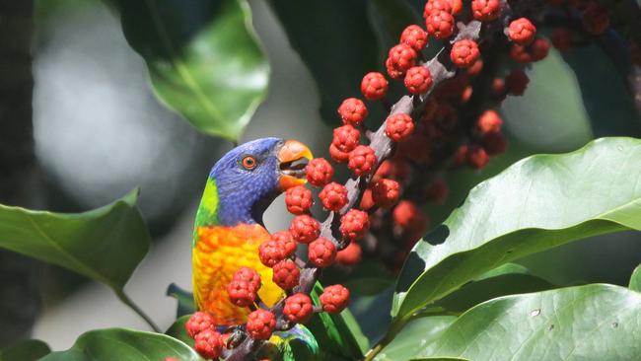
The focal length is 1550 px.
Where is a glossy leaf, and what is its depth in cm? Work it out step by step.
Position in the image: (491, 288)
Edge pixels: (427, 310), (556, 286)
Span in pixels = sqrt((556 - 427)^2 + (310 - 286)^2) = 131 px
True span ≈ 7.8 cm
Distance = focal length * true span / span in pixels = 1550 * 7.8 / 131 = 92.3 cm
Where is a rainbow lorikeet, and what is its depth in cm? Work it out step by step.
Position in the image: (240, 221)
Edge pixels: (210, 312), (269, 138)
Span in pixels = sqrt((269 - 210)^2 + (312 - 138)^2) = 184 px
True span ≈ 12.5 cm
Distance = focal length * true span / span in pixels = 1550 * 12.5 / 184 = 105.3 cm
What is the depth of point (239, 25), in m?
1.02
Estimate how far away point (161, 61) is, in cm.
101.7
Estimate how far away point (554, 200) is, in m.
0.85
